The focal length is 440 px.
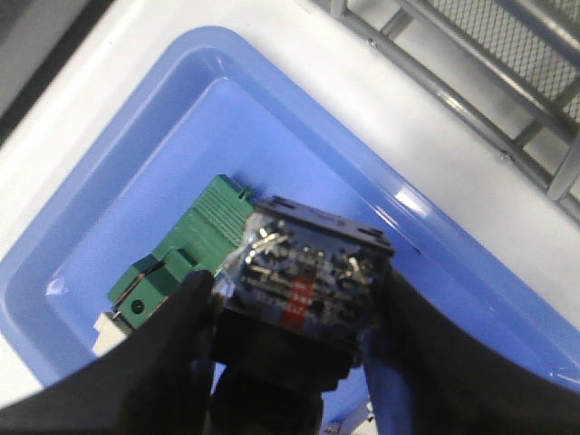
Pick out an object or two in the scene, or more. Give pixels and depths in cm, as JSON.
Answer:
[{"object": "green block", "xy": [190, 246], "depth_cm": 27.6}]

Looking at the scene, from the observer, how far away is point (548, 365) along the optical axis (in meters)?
0.251

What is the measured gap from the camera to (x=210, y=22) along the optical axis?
0.317 meters

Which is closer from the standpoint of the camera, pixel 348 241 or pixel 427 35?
pixel 348 241

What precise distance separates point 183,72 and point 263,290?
0.223 metres

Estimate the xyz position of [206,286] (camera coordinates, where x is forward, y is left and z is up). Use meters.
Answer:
(0.110, 0.021, -0.022)

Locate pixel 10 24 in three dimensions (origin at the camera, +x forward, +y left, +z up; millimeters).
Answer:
(287, 180, 111)

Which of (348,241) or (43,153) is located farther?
(43,153)

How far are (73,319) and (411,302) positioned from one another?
30.0 cm

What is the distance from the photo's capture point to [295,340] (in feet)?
0.339

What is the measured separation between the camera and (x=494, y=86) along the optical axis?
270mm

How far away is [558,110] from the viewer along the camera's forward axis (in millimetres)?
184

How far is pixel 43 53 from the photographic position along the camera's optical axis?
1.079 ft

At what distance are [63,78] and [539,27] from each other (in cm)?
32.3

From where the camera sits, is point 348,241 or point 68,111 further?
point 68,111

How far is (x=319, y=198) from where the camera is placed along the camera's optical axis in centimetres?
29.2

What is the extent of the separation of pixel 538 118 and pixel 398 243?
0.374 ft

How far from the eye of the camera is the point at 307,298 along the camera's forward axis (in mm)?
104
